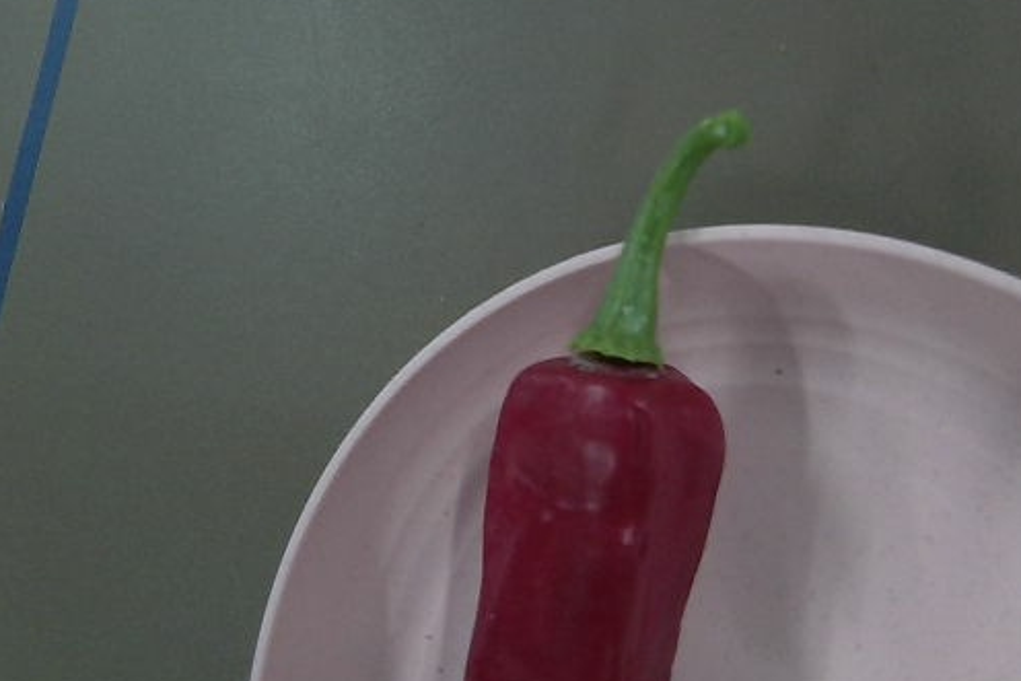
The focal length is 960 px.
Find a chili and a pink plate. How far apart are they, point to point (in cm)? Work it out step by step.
Chili: at (600, 544), depth ≈ 16.4 cm
Pink plate: at (941, 505), depth ≈ 17.8 cm
Offset in the image plane ≈ 6.6 cm
Depth offset = 17.8 − 16.4 = 1.4 cm
Total distance = √(offset in the image plane² + depth offset²) = √(6.6² + 1.4²) = 6.7 cm
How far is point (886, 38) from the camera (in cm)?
21.2
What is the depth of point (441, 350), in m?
0.20
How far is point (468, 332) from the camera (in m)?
0.20
